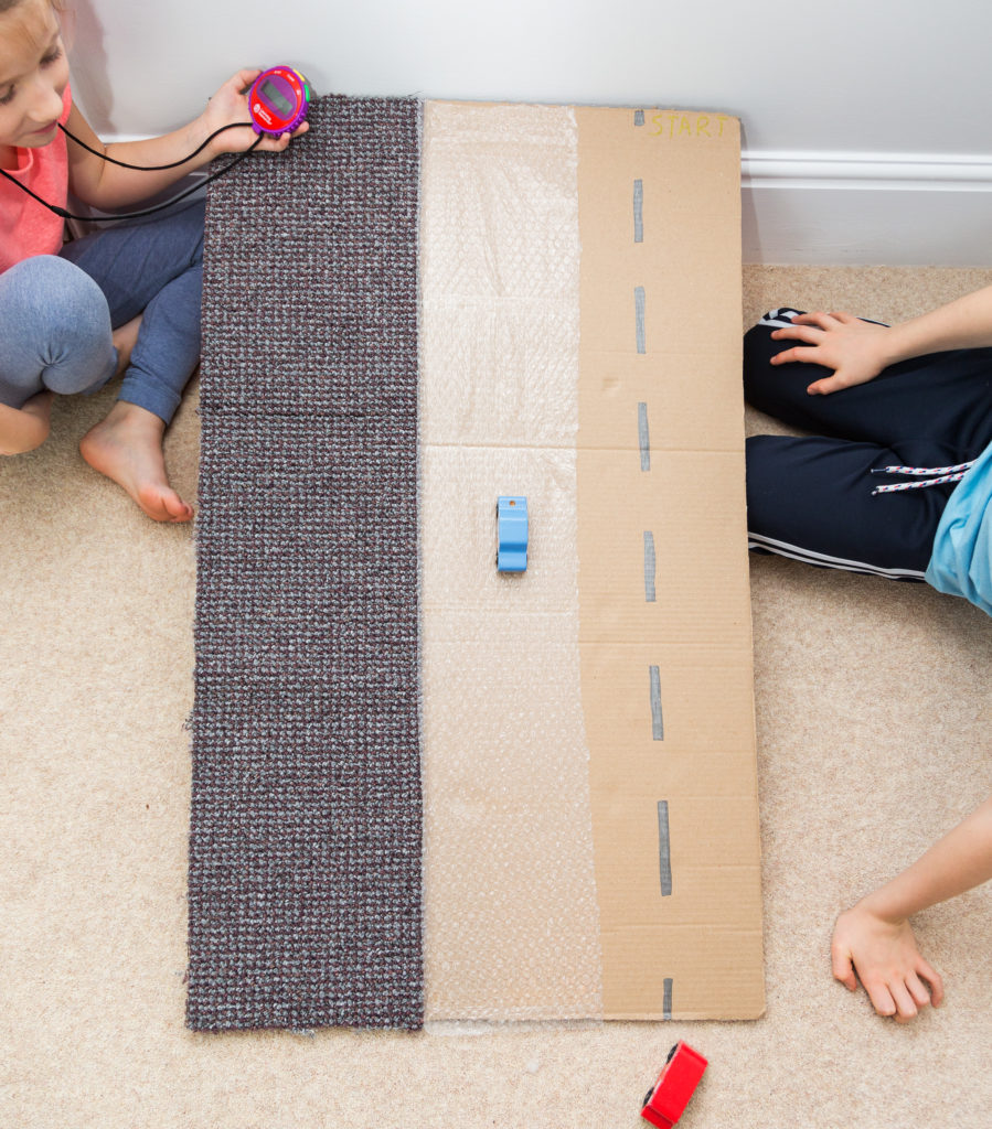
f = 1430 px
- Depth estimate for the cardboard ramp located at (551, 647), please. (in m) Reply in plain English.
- The camera is separated from the cardboard ramp located at (551, 647) by 1.46m.
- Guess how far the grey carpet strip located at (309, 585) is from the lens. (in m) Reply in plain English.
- The depth of the grey carpet strip located at (309, 585) is 1.45m.
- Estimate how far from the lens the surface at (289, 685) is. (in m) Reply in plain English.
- As far as I can tell, the surface at (289, 685) is 1.44m from the camera.
